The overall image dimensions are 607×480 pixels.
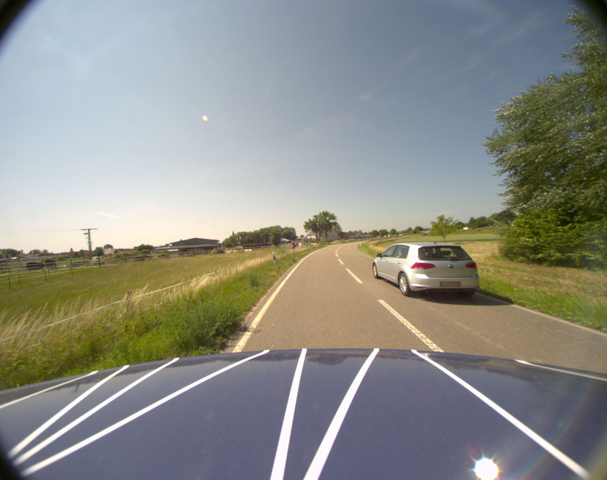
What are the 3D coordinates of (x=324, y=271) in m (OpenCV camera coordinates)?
(1.00, 1.50, 10.99)

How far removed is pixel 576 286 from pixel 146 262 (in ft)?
195

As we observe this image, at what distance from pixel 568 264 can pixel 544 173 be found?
5540 millimetres

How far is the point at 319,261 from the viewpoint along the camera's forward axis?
630 inches

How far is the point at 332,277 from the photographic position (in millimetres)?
9235

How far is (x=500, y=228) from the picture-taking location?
1659cm

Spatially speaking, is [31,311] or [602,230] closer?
[602,230]

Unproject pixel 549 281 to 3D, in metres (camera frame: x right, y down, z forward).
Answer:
(3.71, 0.59, 3.23)

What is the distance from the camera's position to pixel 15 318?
1004cm

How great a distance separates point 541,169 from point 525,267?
14.7 meters

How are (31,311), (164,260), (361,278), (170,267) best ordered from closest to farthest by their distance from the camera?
(361,278)
(31,311)
(170,267)
(164,260)

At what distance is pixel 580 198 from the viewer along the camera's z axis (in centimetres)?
1044

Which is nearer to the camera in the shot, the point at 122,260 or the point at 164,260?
the point at 164,260

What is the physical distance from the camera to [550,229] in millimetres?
13051

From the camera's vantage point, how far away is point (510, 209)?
17063mm

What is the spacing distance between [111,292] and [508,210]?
98.0 feet

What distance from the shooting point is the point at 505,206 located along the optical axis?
15.0 m

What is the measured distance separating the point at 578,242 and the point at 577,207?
2.97 m

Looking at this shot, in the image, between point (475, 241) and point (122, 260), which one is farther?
point (122, 260)

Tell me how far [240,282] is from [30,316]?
10.9m

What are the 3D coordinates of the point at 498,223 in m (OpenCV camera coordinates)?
(16.00, -1.56, 17.63)

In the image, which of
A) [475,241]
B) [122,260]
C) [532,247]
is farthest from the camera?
[122,260]

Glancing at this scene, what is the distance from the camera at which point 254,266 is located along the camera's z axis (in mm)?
13036
